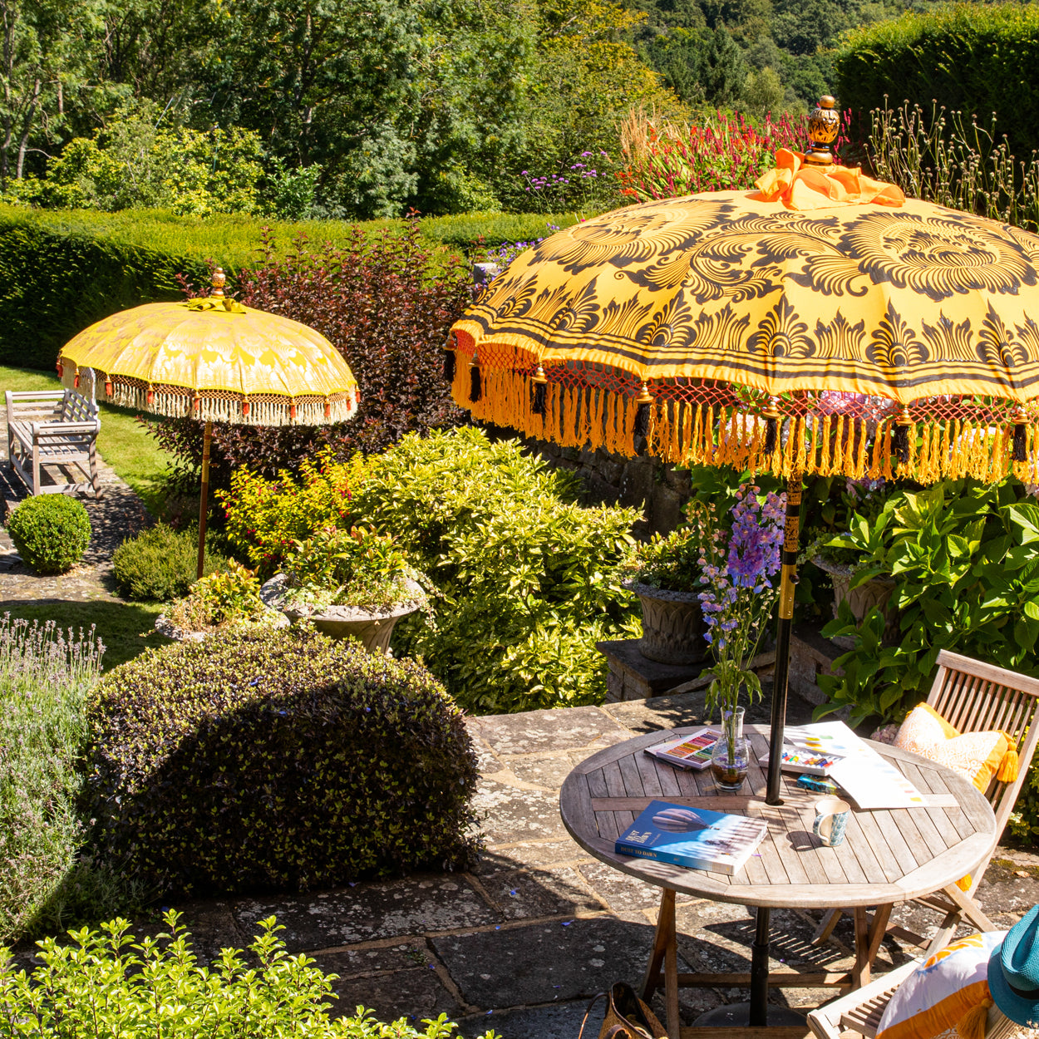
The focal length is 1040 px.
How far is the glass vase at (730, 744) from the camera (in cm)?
310.2
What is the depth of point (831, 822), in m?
2.807
